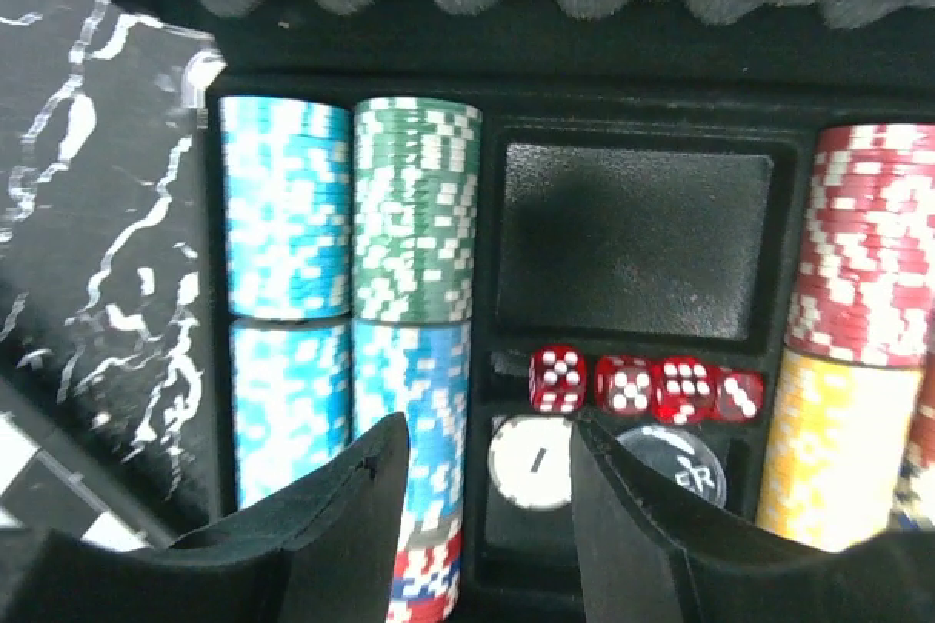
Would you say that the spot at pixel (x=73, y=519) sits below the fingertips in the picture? yes
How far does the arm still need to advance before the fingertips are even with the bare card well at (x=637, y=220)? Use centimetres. 9.0 centimetres
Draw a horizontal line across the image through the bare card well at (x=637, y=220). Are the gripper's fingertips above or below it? below
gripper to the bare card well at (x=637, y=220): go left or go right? right
